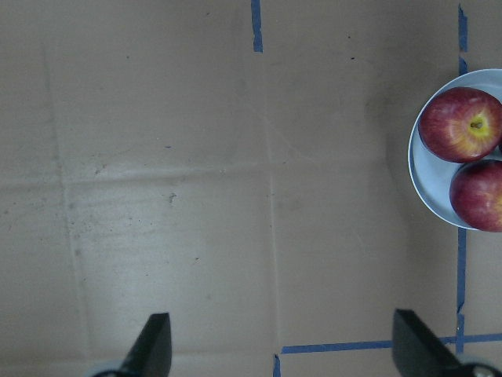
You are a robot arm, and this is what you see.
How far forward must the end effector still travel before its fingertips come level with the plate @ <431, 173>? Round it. 27 centimetres.
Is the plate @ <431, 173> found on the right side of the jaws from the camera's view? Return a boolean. True
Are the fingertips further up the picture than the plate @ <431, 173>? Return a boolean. False.
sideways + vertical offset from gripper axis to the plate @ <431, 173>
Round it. Right 20 centimetres and up 5 centimetres.
